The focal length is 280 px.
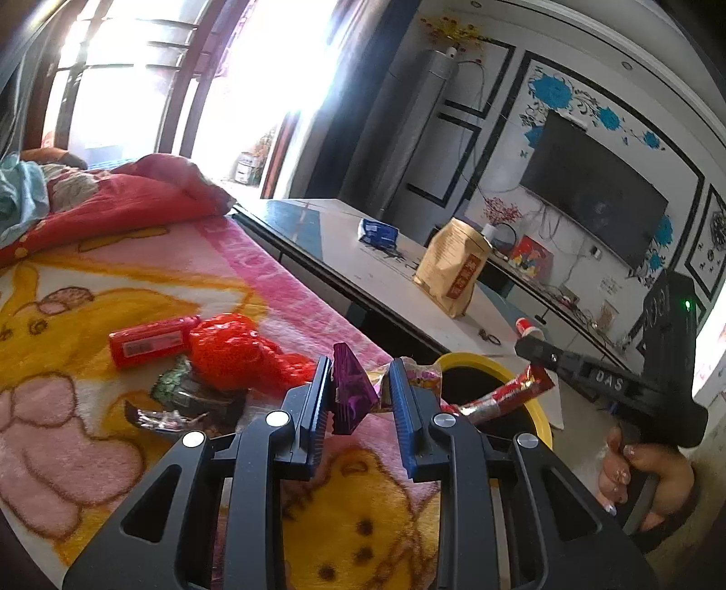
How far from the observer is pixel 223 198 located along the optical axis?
0.438 m

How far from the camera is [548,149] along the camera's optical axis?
5.206 feet

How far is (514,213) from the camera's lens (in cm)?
191.4

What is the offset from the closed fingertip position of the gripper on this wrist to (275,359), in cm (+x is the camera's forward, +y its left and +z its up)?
(7.6, 6.6, -1.3)

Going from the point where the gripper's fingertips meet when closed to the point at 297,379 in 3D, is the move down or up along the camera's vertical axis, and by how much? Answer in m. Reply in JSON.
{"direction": "down", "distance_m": 0.027}

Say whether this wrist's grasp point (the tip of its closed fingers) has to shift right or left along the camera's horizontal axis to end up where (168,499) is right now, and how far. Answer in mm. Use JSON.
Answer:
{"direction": "left", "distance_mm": 48}

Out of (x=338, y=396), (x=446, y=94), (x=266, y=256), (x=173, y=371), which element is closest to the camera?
(x=338, y=396)

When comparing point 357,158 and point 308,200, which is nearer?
point 308,200

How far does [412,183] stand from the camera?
2.337 meters

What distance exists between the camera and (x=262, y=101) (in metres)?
1.958

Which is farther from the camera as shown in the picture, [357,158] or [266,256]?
[357,158]

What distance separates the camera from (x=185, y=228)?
39.1 centimetres

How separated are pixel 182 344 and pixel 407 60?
246.4 centimetres

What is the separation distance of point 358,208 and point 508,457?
2.335 metres

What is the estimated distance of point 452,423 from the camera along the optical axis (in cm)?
7.4

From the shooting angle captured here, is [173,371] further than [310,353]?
No

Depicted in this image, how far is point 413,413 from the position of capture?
0.081m

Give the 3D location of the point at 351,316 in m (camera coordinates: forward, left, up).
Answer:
(0.778, 0.026, -0.050)

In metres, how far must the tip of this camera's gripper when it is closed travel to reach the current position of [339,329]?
0.211

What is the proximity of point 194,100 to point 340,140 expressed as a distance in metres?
1.047

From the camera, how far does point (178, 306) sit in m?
0.257

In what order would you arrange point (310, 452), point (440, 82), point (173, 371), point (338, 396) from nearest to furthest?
point (310, 452) < point (338, 396) < point (173, 371) < point (440, 82)

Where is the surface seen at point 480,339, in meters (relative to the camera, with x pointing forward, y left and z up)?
(0.757, -0.348, -0.120)

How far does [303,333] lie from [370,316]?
17.30 inches

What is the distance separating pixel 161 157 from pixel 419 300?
2.503ft

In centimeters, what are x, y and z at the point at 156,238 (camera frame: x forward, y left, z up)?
(33.5, 31.4, 9.2)

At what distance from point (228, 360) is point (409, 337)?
1.812 ft
